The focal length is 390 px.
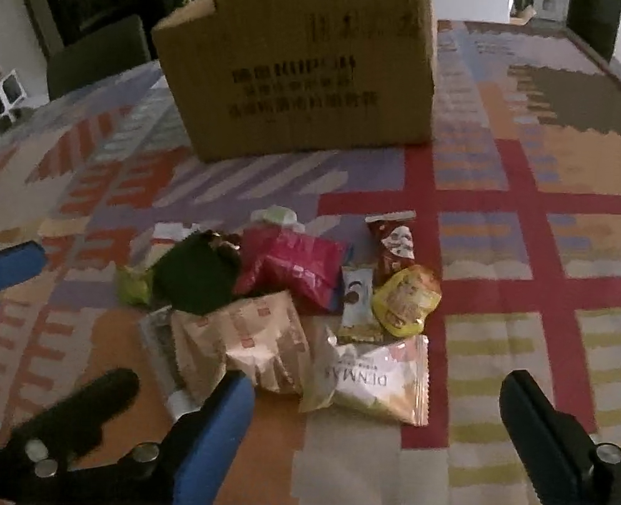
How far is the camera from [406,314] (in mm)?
212

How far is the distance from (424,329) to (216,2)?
408mm

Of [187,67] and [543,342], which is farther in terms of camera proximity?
[187,67]

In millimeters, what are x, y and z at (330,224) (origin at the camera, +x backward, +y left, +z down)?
(-290, -15, -21)

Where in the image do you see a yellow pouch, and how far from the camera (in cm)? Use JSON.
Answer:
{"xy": [407, 299], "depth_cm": 21.5}

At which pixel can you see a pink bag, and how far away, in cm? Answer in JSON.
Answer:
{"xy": [297, 266], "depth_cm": 23.9}

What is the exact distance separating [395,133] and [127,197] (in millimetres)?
284

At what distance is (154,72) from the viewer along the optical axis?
2.218 ft

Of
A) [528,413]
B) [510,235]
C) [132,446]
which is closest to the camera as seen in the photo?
[528,413]

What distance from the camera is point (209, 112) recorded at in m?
0.333

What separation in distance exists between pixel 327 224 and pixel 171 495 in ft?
0.787

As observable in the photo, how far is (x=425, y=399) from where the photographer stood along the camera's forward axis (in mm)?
190

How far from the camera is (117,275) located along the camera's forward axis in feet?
1.014

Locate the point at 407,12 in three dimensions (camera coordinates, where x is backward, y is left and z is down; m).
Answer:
(-0.233, -0.062, -0.175)

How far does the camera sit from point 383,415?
186 mm

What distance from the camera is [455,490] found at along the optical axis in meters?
0.156

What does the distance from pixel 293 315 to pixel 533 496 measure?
172 millimetres

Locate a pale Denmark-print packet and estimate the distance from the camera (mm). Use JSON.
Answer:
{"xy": [372, 384], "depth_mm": 186}

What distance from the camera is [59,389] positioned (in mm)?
247

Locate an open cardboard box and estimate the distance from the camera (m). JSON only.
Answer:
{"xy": [303, 69], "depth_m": 0.287}

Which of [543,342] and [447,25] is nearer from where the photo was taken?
[543,342]
